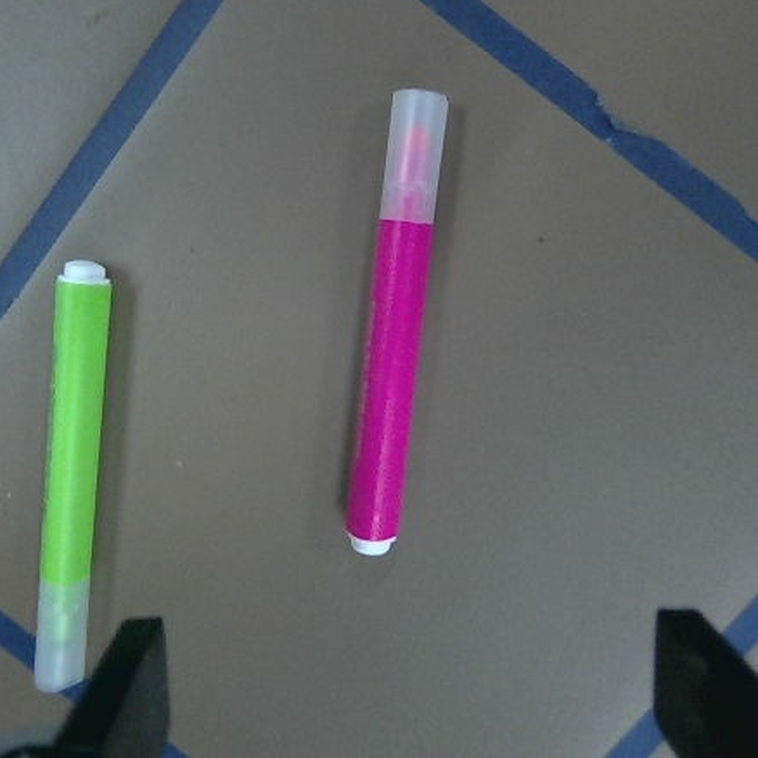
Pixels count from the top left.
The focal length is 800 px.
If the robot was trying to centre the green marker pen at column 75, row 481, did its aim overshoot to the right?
Yes

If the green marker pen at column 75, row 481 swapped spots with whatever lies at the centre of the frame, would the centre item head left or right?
Left

